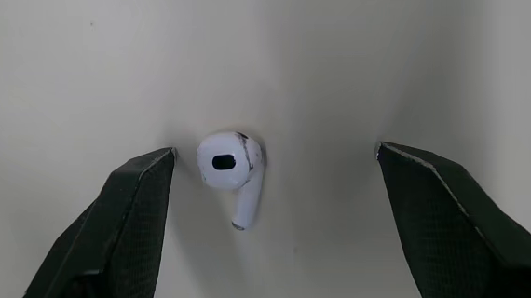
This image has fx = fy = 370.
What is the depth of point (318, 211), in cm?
11.2
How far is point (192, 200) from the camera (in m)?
0.11
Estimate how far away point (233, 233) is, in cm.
11.8
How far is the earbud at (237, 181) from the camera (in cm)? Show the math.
Actual size ≈ 1.7 cm
Opposite edges: (204, 181), (262, 181)
Size in the image = 262 − 204 = 58 px
Distance = focal length × actual size ÷ size in the image = 370 × 1.7 ÷ 58 = 10.8 cm
